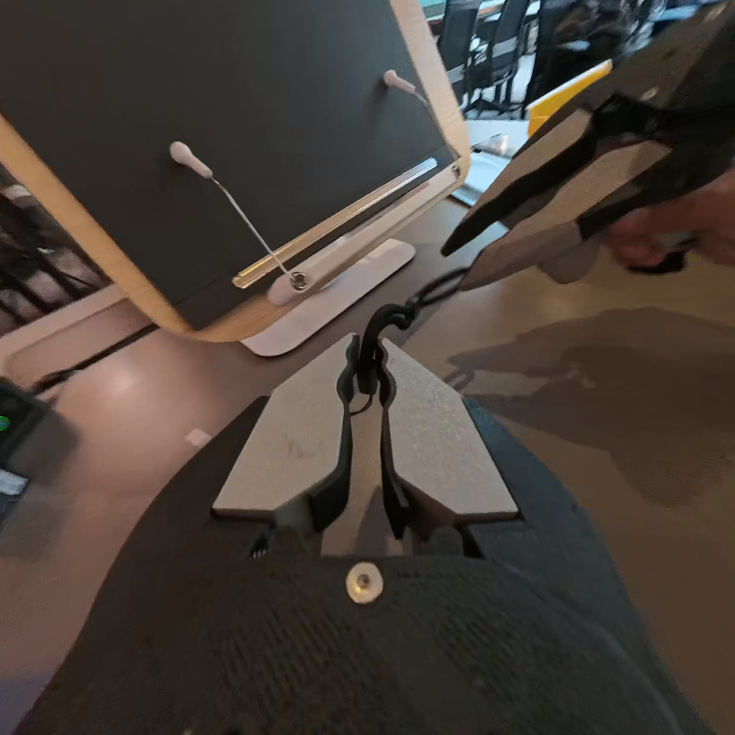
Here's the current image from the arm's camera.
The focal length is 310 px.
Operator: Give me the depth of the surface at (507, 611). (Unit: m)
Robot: Close to 0.047 meters.
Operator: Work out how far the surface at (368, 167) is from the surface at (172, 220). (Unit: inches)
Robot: Roughly 5.8 inches in a straight line.
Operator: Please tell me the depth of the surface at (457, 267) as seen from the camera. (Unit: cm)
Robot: It's roughly 33.6 centimeters from the lens.
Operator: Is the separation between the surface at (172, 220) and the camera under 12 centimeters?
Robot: no
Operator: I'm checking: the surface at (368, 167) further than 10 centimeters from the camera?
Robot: yes
